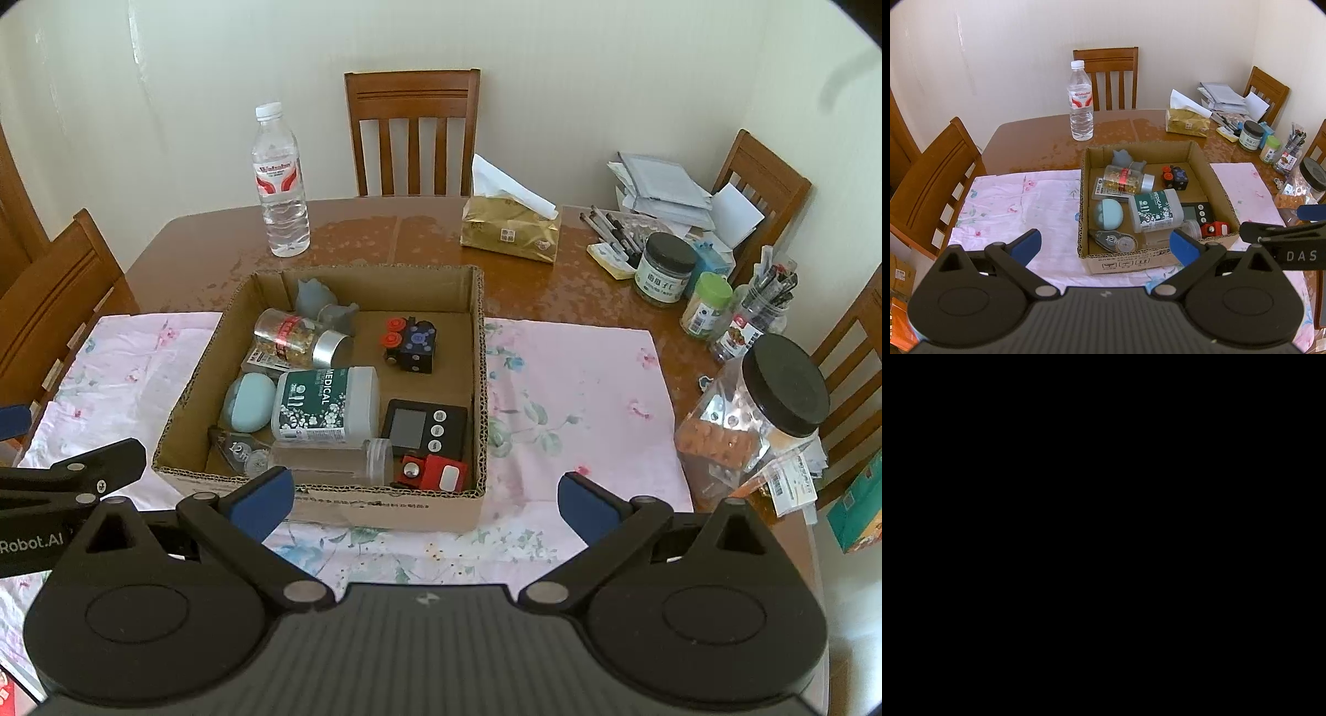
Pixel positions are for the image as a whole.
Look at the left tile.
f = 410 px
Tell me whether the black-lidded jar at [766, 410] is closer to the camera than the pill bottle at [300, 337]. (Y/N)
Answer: Y
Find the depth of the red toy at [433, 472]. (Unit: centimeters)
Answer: 27.7 cm
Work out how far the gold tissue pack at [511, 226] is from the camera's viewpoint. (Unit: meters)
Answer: 0.505 m
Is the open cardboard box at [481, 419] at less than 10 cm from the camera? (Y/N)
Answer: N
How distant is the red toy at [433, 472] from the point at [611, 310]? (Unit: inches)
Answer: 13.2 in
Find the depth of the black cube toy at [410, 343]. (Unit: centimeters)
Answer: 38.1 cm
